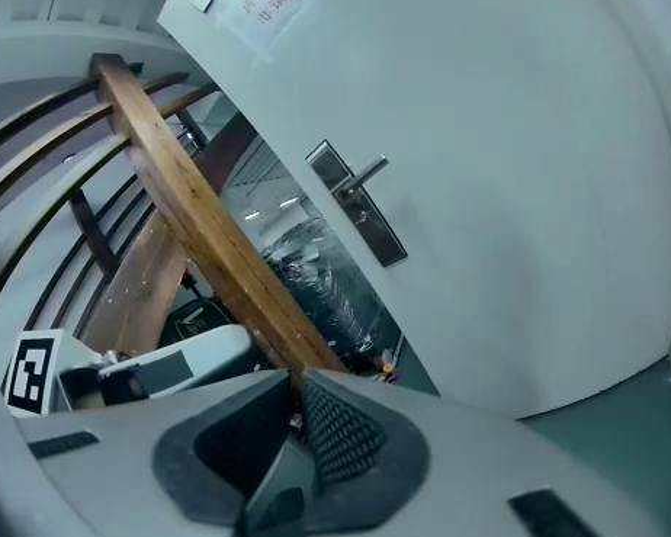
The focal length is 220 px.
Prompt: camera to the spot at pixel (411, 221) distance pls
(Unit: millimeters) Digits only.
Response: 501

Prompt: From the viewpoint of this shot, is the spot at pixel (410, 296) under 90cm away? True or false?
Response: true

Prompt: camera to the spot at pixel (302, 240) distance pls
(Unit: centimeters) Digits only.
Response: 123.1

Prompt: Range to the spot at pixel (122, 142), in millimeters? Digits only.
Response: 494

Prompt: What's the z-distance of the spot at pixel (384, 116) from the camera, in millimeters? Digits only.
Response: 413

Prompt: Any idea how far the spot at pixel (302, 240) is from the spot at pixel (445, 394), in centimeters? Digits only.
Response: 99.2

